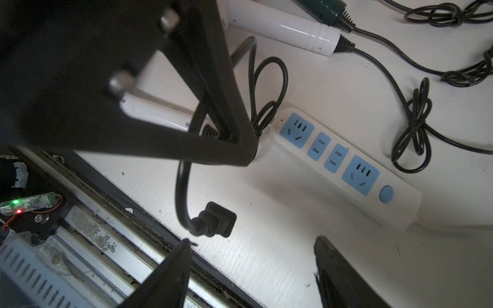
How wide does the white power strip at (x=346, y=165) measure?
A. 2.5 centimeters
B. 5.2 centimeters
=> B
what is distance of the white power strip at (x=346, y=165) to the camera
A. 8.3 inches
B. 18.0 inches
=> A
